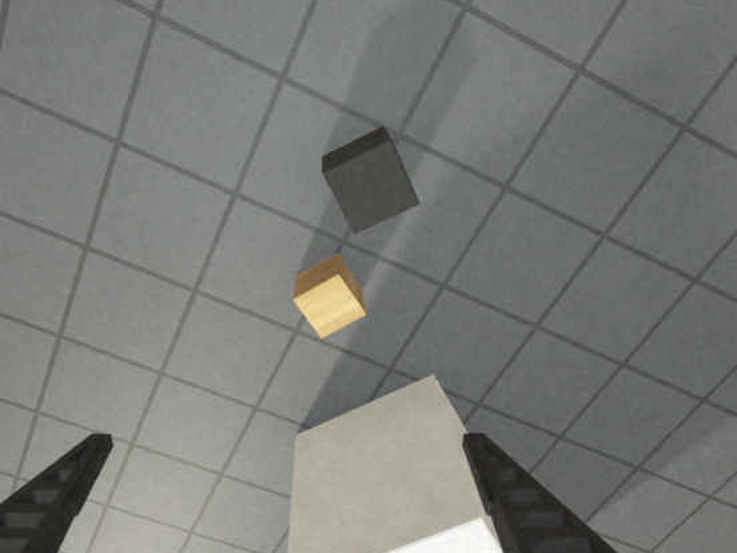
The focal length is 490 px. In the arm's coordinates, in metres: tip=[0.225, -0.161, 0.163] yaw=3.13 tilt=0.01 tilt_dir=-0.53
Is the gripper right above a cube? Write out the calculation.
Cube: at (329, 295)
Where the gripper would land: (299, 305)
Offset right in the image ≈ 0.013 m
Offset up in the image ≈ 0.005 m
Image right, in the arm's axes = (cos(yaw), sin(yaw)) = (cos(3.13), sin(3.13)) = (-1.000, 0.012)
Image up, in the arm's axes = (-sin(yaw), cos(yaw)) = (-0.012, -1.000)
Move = offset right × image right + offset up × image up = 0.013 × (-1.000, 0.012) + 0.005 × (-0.012, -1.000) = (-0.013, -0.005) m
New position = tip + move = (0.225, -0.161) + (-0.013, -0.005) = (0.212, -0.166) m
Distance to move = √((-0.013)² + (-0.005)²) = 0.014 m
Lined up (within 0.02 m)? 0.014 < 0.02, so yes
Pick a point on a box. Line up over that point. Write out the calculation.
Box: at (390, 494)
Where the gripper would land: (299, 305)
Offset right in the image ≈ 0.039 m
Offset up in the image ≈ -0.071 m
Image right, in the arm's axes = (cos(yaw), sin(yaw)) = (cos(3.13), sin(3.13)) = (-1.000, 0.012)
Image up, in the arm's axes = (-sin(yaw), cos(yaw)) = (-0.012, -1.000)
Move = offset right × image right + offset up × image up = 0.039 × (-1.000, 0.012) + (-0.071) × (-0.012, -1.000) = (-0.038, 0.071) m
New position = tip + move = (0.225, -0.161) + (-0.038, 0.071) = (0.187, -0.090) m
Distance to move = √((-0.038)² + 0.071²) = 0.081 m
Already lined up (within 0.02 m)? 0.081 ≥ 0.02, so no
